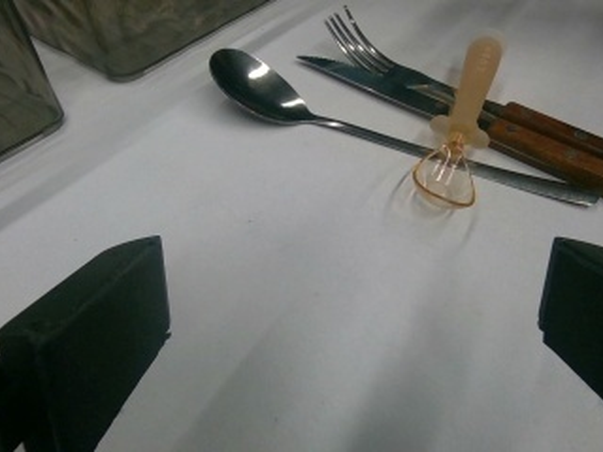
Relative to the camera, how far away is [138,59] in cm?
20.5

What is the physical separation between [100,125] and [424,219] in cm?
14.9

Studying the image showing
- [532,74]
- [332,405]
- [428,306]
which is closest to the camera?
[332,405]

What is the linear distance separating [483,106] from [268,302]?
148 mm

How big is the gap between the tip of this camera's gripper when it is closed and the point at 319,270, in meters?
0.04

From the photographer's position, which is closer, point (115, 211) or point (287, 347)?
point (287, 347)

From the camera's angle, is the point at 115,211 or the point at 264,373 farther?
the point at 115,211

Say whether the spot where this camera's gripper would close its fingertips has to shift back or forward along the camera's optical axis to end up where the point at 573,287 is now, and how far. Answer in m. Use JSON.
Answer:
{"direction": "back", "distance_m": 0.039}

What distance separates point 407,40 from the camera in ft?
0.84

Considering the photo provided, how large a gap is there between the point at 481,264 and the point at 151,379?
12.1 cm

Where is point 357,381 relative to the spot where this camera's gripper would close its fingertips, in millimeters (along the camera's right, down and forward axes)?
(3, 40, 12)

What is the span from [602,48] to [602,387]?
28.8 centimetres

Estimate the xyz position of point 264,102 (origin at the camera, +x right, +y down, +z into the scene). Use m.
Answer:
(-0.017, -0.057, 0.190)

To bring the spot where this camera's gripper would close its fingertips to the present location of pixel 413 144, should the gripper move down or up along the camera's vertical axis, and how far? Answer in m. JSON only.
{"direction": "up", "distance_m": 0.046}

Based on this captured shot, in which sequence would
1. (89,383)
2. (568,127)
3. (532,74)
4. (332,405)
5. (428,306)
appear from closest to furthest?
(89,383) < (332,405) < (428,306) < (568,127) < (532,74)

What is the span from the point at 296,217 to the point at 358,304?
0.04 m

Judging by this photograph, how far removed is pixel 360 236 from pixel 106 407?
0.11m

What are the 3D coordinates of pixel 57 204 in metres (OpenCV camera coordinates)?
(-0.093, -0.008, 0.159)

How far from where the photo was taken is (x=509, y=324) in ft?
0.46

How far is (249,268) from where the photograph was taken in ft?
0.48

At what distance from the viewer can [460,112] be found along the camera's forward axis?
187 mm

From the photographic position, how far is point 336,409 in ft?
0.39

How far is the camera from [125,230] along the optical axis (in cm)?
15.4

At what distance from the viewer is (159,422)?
0.12 metres

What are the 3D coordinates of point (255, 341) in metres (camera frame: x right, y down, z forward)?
(-0.015, 0.037, 0.131)

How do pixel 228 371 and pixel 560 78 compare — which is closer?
pixel 228 371

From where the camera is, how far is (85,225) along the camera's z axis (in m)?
0.15
